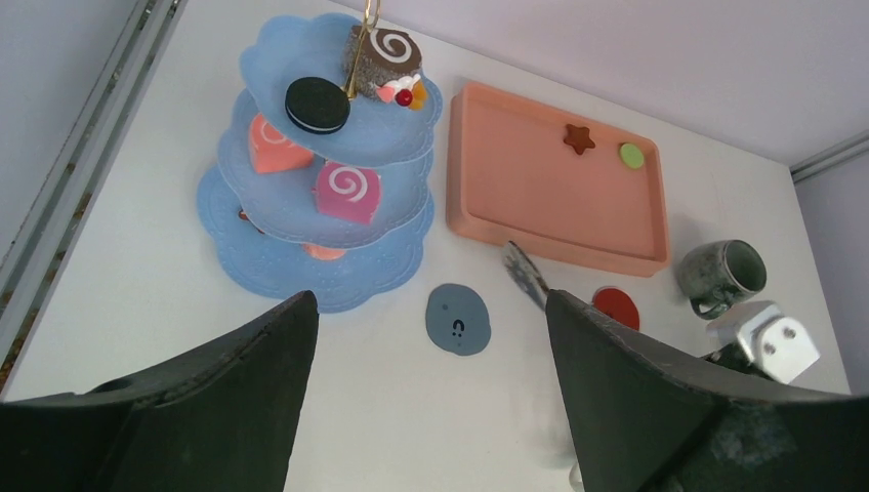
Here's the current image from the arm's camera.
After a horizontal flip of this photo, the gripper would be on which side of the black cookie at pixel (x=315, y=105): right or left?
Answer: left
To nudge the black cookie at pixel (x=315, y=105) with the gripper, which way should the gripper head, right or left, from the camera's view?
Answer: left
